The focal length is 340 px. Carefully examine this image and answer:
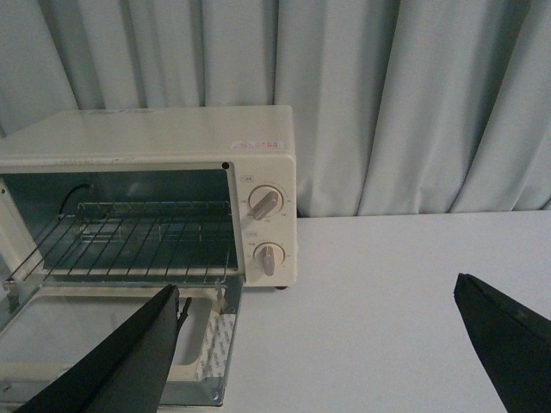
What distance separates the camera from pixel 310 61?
471 millimetres

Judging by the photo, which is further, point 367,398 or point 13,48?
point 13,48

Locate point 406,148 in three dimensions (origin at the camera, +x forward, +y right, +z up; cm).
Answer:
(53.2, 20.4, 9.7)

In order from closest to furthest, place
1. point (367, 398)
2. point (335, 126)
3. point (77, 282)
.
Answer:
point (367, 398), point (77, 282), point (335, 126)

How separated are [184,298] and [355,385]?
0.221 m

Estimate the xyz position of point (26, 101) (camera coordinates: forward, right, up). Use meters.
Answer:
(0.505, -0.371, 0.162)

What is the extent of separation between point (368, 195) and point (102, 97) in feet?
1.475

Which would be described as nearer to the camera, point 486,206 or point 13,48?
point 13,48

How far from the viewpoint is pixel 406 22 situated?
43.1 cm

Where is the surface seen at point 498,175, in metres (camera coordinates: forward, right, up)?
(0.559, 0.367, 0.059)

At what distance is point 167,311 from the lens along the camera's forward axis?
9.0 cm

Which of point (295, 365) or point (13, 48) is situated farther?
point (13, 48)

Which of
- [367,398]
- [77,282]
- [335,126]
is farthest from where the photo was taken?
[335,126]

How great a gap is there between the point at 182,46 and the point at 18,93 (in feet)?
0.848

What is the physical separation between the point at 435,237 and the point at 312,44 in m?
0.356

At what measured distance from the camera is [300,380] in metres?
0.349

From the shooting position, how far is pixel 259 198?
0.370 meters

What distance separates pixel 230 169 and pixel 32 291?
0.302m

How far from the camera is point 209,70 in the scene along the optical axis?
0.478 metres

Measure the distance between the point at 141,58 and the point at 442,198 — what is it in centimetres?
53.3

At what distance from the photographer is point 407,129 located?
512 mm

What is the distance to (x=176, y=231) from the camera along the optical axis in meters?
0.509

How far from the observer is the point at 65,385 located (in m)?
0.064
